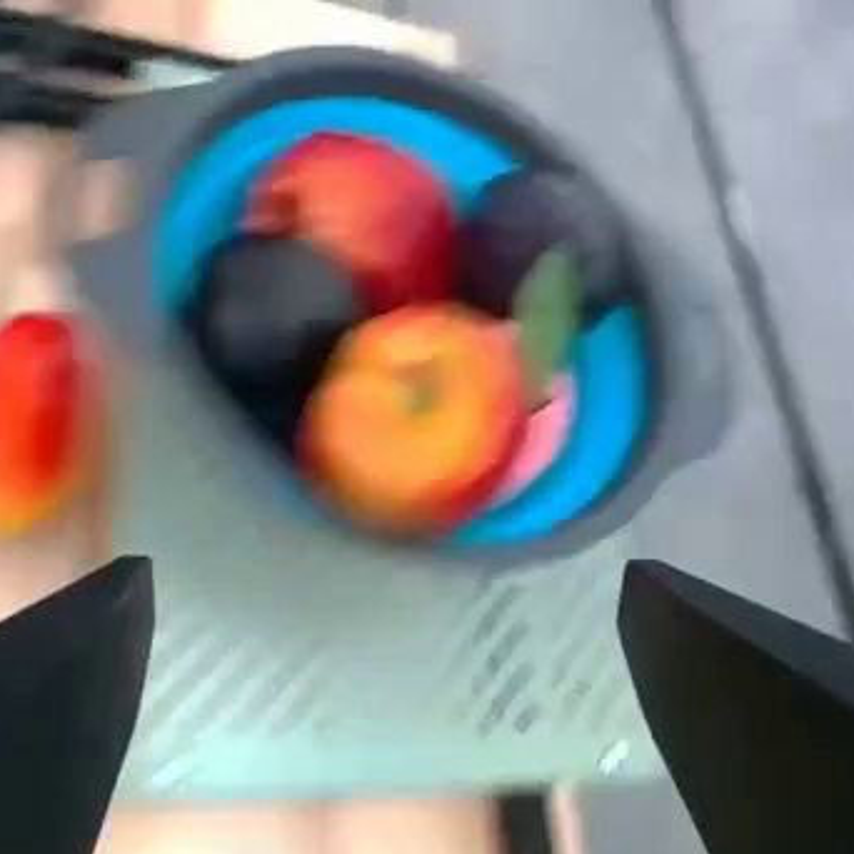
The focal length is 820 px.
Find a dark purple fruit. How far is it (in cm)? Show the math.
Pixel: (543, 211)
Endpoints: (459, 248), (621, 233)
Apparent span = √((621 − 459)² + (248 − 233)²) = 163 px
Actual span ≈ 5.9 cm
Depth = focal length × actual span / apparent span = 820 × 5.9 / 163 = 29.7 cm
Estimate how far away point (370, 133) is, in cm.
30.4
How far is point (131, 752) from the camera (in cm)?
26.0
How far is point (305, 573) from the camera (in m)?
0.301
